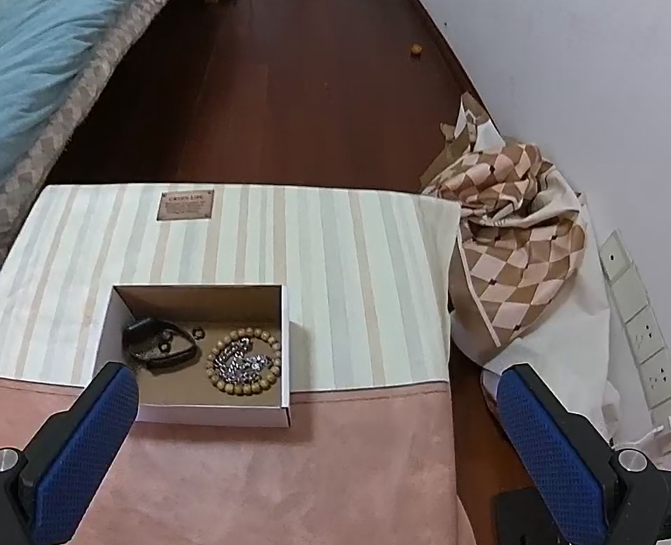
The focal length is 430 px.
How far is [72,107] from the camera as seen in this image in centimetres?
70.1

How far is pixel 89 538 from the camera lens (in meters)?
0.31

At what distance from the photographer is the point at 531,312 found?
0.75 metres

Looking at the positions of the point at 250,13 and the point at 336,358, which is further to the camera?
the point at 250,13

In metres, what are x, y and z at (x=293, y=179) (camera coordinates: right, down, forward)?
(-0.119, -0.263, 1.208)

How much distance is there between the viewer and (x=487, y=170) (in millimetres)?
830

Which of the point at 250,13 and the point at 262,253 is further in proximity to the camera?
the point at 250,13

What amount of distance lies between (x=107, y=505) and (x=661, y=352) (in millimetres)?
837

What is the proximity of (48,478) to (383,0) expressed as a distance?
2.50 meters

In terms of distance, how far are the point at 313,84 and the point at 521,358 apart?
1208 mm

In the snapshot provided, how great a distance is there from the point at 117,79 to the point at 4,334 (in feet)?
4.85

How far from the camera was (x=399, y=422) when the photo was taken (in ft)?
1.32

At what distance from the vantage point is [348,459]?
381 millimetres

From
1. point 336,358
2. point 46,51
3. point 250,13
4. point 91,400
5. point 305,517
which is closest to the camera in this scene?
point 91,400

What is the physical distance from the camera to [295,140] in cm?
130.3

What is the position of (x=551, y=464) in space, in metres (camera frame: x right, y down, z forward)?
(0.048, 0.043, 0.082)

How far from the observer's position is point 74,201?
0.54 metres

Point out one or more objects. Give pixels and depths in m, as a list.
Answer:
- cushion-topped table [248,524]: 0.340 m
- open white cardboard box [207,411]: 0.343 m
